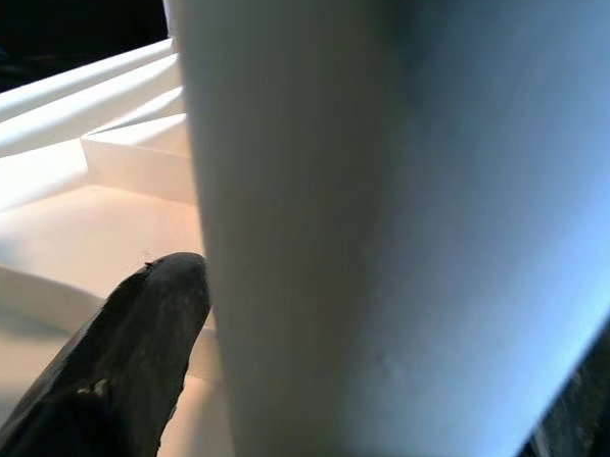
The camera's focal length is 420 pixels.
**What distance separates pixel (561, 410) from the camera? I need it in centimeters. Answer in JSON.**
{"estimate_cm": 6.3}

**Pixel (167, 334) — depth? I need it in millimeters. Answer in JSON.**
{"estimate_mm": 72}

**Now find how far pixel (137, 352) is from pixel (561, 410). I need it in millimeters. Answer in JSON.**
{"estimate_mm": 65}

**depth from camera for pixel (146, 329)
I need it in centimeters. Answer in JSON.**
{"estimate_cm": 6.6}

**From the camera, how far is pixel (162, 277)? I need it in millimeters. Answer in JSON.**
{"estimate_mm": 78}

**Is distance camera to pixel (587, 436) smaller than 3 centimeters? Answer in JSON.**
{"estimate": false}

